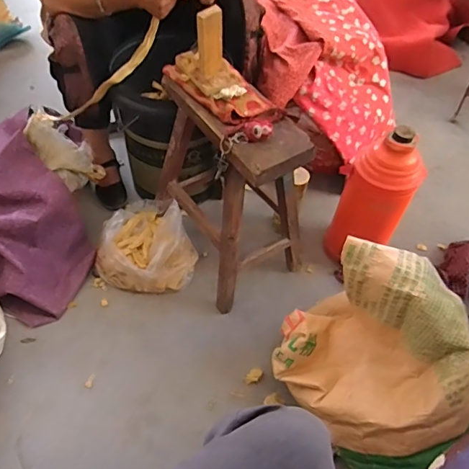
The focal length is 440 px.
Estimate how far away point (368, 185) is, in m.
0.981
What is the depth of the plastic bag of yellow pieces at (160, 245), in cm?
114.9
